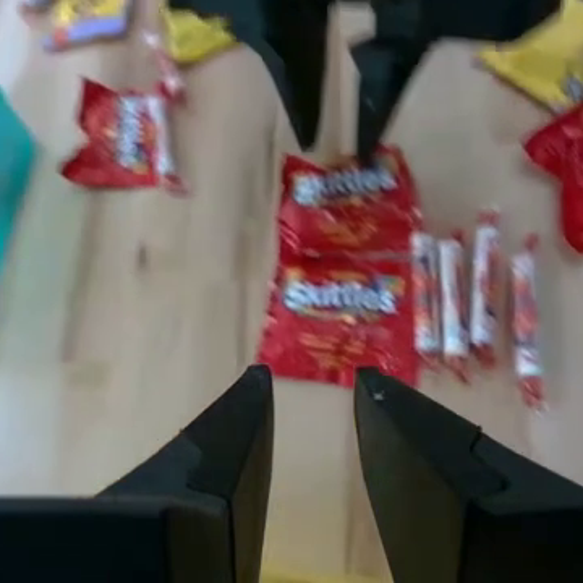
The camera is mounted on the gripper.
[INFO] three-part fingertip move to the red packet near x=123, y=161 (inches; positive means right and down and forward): -4, -1, +11
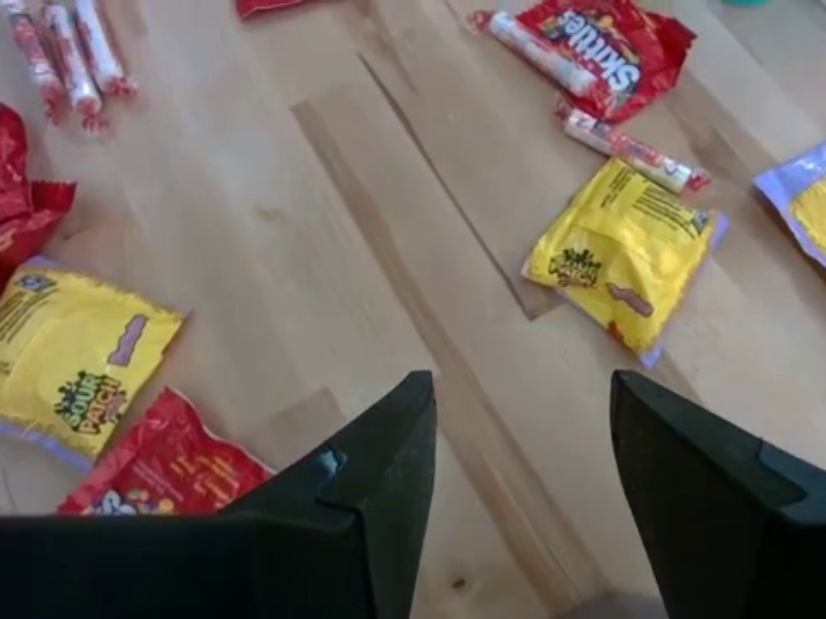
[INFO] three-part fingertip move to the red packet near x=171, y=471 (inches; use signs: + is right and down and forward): -5, +3, +3
